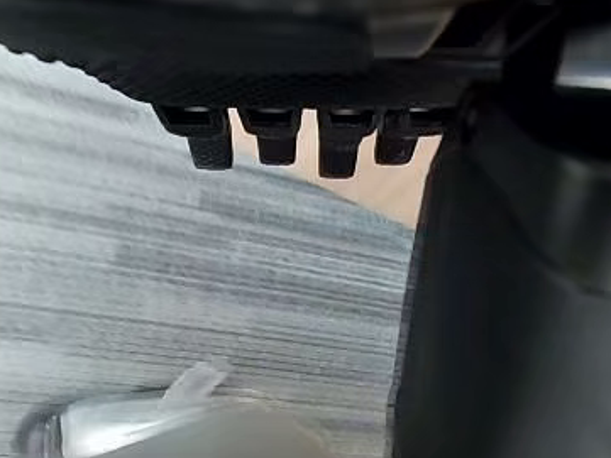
- point (222, 215) depth (from camera): 0.558 m.
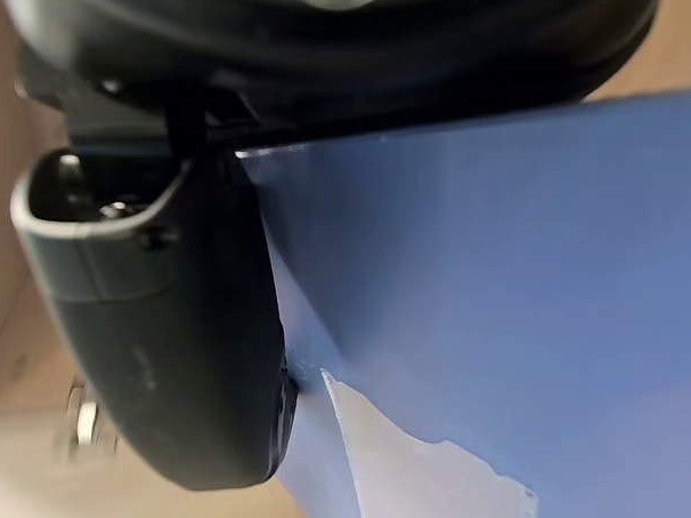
- point (194, 480) depth (from camera): 0.071 m.
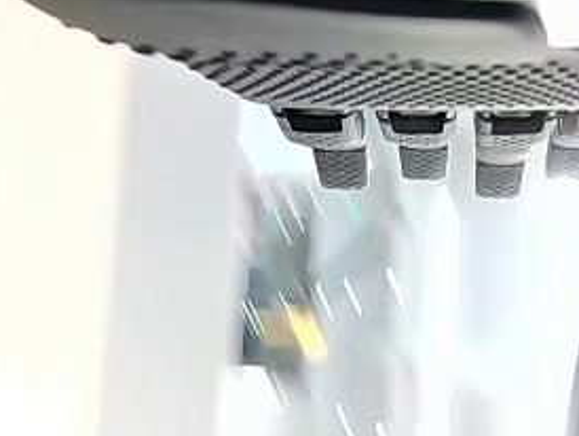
- point (214, 66) depth (from camera): 0.080 m.
